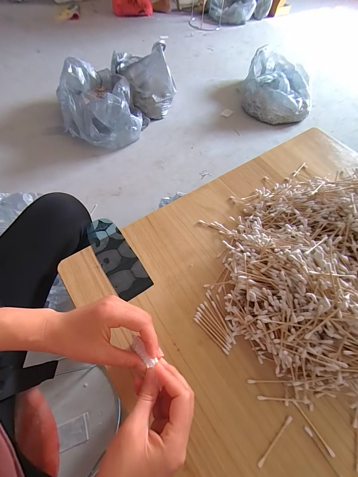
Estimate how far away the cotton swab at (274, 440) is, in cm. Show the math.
Endpoints: (291, 416), (258, 467)
True size ≈ 7.9 cm
Size in pixels = sqrt((291 - 258)^2 + (467 - 416)^2) = 61 px
Focal length ≈ 210 px
Depth = focal length * true size / size in pixels = 210 * 7.9 / 61 = 27.2 cm
